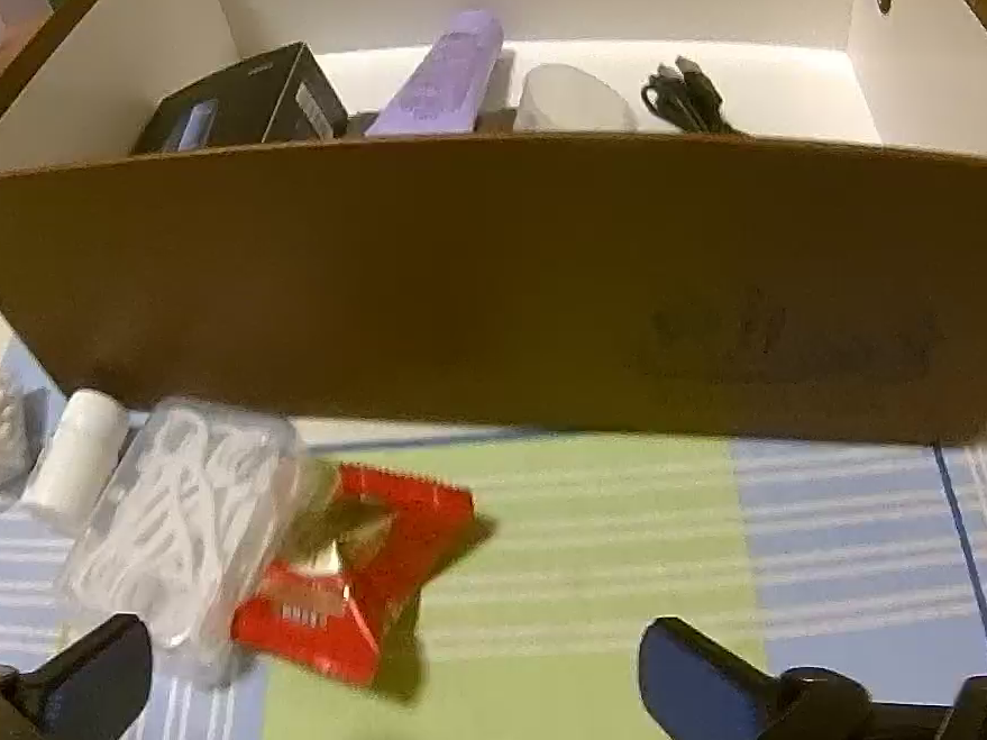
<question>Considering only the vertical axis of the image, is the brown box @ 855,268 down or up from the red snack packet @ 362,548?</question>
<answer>up</answer>
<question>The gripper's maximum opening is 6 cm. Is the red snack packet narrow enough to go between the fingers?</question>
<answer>Yes.</answer>
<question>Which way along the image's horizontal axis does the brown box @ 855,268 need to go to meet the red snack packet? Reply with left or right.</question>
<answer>left</answer>
